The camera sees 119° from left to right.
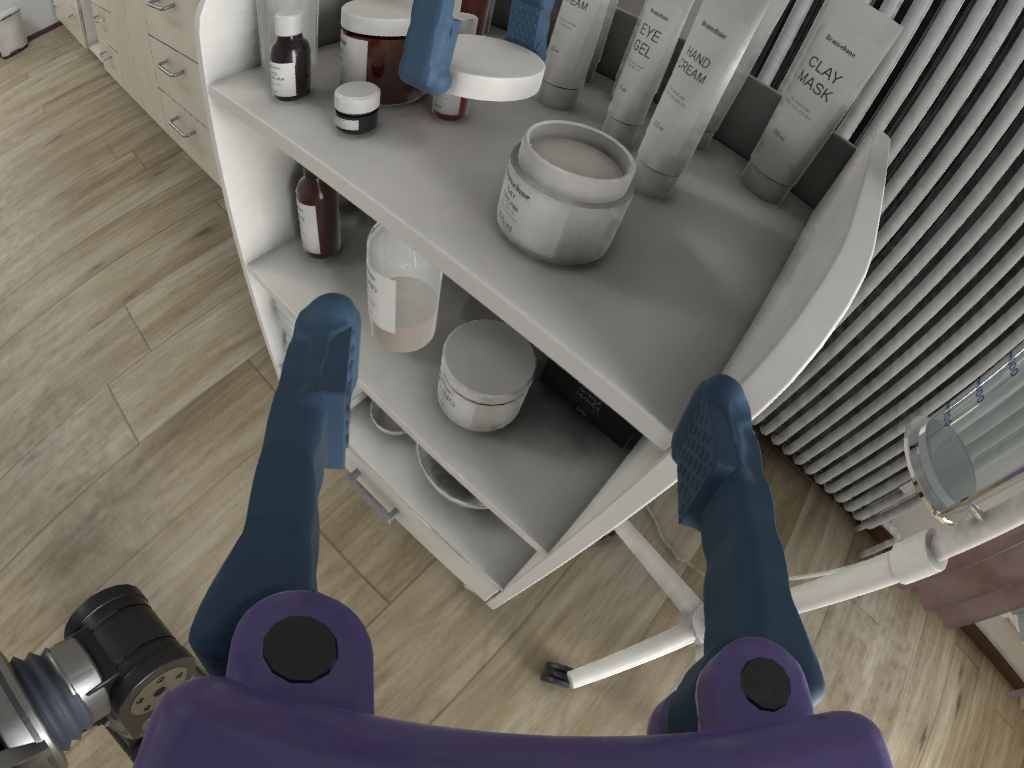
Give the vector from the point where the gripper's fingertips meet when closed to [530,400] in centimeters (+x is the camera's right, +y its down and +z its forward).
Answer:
(1.4, 1.9, 37.3)

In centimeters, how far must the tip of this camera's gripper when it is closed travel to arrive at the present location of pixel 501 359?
30.7

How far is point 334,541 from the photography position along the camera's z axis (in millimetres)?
797

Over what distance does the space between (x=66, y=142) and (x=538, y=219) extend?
2241 millimetres

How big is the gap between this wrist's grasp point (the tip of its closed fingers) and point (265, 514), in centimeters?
8.3

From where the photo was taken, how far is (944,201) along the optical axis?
46.4 cm

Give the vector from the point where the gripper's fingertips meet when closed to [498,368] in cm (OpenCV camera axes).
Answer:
(-1.7, -1.2, 30.0)

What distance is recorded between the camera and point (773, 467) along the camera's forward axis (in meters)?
1.068

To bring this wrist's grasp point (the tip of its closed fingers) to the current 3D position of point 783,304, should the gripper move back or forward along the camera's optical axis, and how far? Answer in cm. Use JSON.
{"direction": "forward", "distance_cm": 7.1}

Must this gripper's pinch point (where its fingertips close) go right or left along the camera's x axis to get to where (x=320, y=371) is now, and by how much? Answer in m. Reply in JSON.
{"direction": "left", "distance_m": 0.045}

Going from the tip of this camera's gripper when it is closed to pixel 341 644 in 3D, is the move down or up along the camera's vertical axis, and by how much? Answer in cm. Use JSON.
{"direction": "down", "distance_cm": 3.3}

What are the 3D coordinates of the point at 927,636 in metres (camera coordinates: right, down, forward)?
(1.131, 0.687, 0.879)

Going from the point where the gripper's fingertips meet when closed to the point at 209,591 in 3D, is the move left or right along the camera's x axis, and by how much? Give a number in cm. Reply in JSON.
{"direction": "left", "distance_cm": 4.5}

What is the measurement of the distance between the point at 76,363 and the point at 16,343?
0.267 m

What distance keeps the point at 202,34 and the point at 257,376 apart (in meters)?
0.748

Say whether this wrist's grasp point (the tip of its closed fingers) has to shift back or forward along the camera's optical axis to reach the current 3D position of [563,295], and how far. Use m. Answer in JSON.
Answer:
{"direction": "forward", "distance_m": 0.126}

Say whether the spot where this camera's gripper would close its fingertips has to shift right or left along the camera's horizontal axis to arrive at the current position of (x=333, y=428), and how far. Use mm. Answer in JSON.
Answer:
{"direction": "left", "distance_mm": 42}

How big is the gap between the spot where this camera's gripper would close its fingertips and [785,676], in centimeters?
9.8

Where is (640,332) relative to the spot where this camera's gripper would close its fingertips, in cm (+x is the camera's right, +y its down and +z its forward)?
(6.5, -2.6, 12.3)

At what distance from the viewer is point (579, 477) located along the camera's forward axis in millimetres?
473
